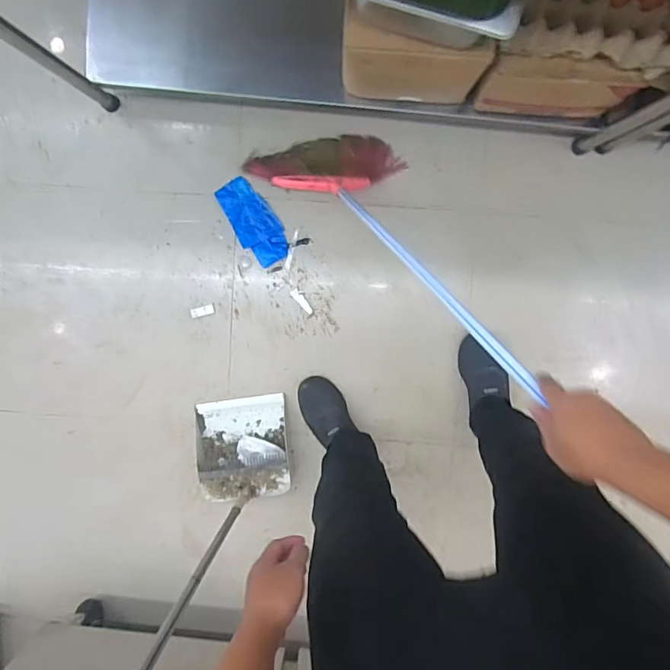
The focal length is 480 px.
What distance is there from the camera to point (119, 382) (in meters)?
1.206

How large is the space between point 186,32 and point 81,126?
1.057 ft

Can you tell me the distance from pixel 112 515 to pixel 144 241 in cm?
70.8

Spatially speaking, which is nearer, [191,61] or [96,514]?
[191,61]

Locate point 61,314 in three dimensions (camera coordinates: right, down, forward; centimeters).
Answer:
(-67.0, -4.9, 117.7)

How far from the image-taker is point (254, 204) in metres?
1.112

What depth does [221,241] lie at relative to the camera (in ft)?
3.768

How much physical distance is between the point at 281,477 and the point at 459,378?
485 millimetres

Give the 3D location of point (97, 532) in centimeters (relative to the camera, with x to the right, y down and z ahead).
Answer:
(-62.1, 51.6, 125.6)

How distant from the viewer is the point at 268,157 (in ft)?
3.592

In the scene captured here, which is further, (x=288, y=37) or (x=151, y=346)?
(x=151, y=346)

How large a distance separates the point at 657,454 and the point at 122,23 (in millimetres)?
1198

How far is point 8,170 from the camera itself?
1146mm

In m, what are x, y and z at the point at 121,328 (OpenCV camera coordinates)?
(-0.531, -0.016, 1.195)

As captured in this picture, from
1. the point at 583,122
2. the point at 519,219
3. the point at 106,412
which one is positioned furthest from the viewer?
the point at 106,412

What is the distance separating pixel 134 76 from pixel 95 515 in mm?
1070

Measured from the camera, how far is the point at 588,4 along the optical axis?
0.765 meters

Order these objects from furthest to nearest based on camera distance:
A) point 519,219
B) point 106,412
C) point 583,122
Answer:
point 106,412 → point 519,219 → point 583,122

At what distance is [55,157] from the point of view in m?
1.132

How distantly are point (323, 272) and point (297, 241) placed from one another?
9.7cm

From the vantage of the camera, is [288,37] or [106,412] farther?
[106,412]

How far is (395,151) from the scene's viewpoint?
3.630 ft

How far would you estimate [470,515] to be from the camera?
118.7cm
